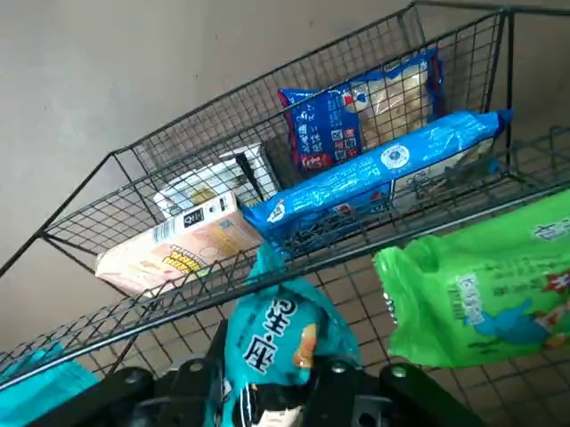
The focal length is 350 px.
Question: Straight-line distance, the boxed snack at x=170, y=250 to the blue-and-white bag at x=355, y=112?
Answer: Approximately 25.7 cm.

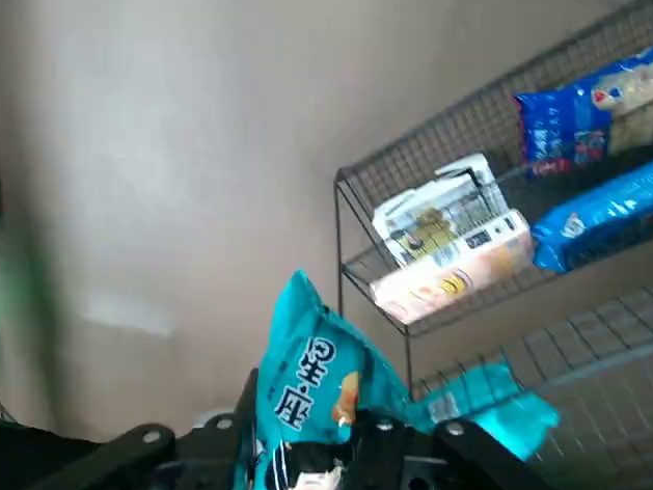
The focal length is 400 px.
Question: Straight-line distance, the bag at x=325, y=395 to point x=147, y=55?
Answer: Approximately 57.0 cm.

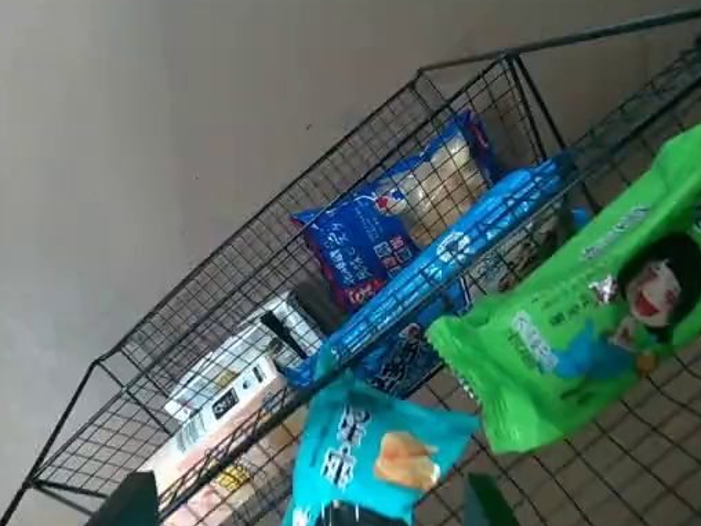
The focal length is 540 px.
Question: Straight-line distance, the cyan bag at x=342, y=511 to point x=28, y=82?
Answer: Approximately 54.2 cm.

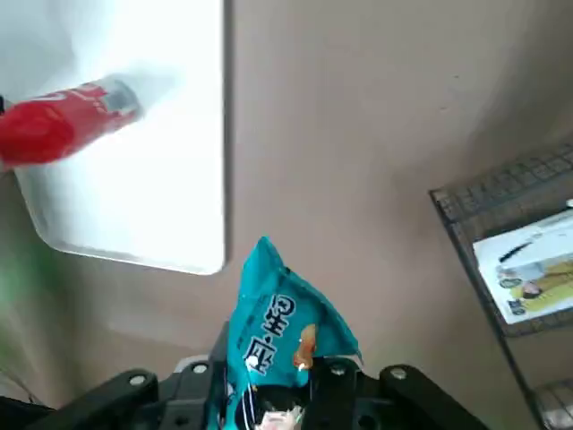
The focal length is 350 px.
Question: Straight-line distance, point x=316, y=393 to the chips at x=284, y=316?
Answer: Approximately 2.8 cm.

